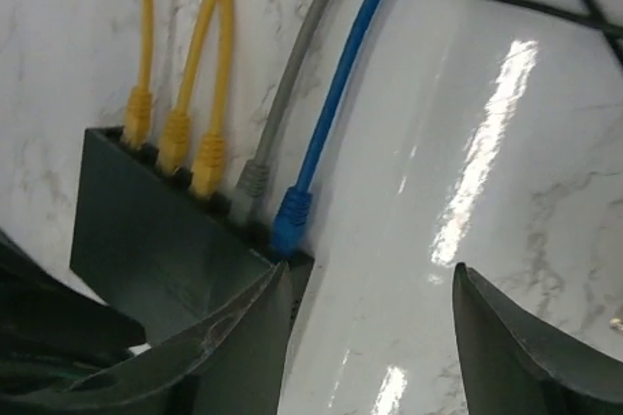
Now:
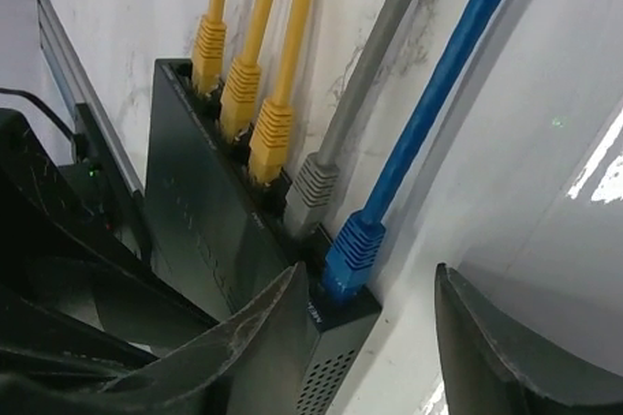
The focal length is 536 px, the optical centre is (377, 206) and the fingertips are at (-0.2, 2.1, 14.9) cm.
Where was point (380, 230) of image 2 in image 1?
[308, 196]
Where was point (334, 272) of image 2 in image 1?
[280, 233]
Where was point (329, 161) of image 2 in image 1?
[263, 162]
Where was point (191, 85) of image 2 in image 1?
[124, 142]
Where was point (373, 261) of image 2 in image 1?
[306, 220]
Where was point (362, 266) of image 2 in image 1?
[300, 222]
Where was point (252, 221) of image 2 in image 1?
[206, 221]
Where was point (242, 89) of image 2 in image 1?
[178, 133]
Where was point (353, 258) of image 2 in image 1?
[294, 217]
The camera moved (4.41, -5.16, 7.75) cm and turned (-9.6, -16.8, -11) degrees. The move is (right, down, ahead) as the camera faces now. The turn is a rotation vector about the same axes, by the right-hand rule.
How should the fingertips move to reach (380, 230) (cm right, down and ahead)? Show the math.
Match in image 1: (308, 196)
Lens distortion: small
Without the rotation = (308, 196) rotated by (9.6, 16.8, 11) degrees = (478, 107)
Disparity in y = 107 − 230 = -123 px
Pixels from centre = 107 − 206 = -99 px
Depth = (focal length × move down − pixels from centre × move ahead) ÷ disparity = (536 × (-5.16) − (-99) × 7.75) ÷ (-123) = (-2765.76 − (-767.25)) ÷ (-123) = -1998.51 ÷ (-123) = 16.2 cm
Right of the camera = (x − centre x) × depth ÷ focal length = (380 − 377) × 16.2 ÷ 536 = 0.1 cm
Down from the camera = (y − centre y) × depth ÷ focal length = (230 − 206) × 16.2 ÷ 536 = 0.7 cm
From the fingertips = (right, down, depth) − fingertips = (0.1, 0.7, 16.2) − (-0.2, 2.1, 14.9) = (0.3, -1.4, 1.3) cm
Between the fingers? no
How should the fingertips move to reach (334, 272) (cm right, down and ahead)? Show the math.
Match in image 1: (280, 233)
Lens distortion: small
Without the rotation = (280, 233) rotated by (9.6, 16.8, 11) degrees = (443, 139)
Disparity in y = 139 − 272 = -133 px
Pixels from centre = 139 − 206 = -67 px
Depth = (focal length × move down − pixels from centre × move ahead) ÷ disparity = (536 × (-5.16) − (-67) × 7.75) ÷ (-133) = (-2765.76 − (-519.25)) ÷ (-133) = -2246.51 ÷ (-133) = 16.9 cm
Right of the camera = (x − centre x) × depth ÷ focal length = (334 − 377) × 16.9 ÷ 536 = -1.4 cm
Down from the camera = (y − centre y) × depth ÷ focal length = (272 − 206) × 16.9 ÷ 536 = 2.1 cm
From the fingertips = (right, down, depth) − fingertips = (-1.4, 2.1, 16.9) − (-0.2, 2.1, 14.9) = (-1.2, 0.0, 2.0) cm
Between the fingers? maybe
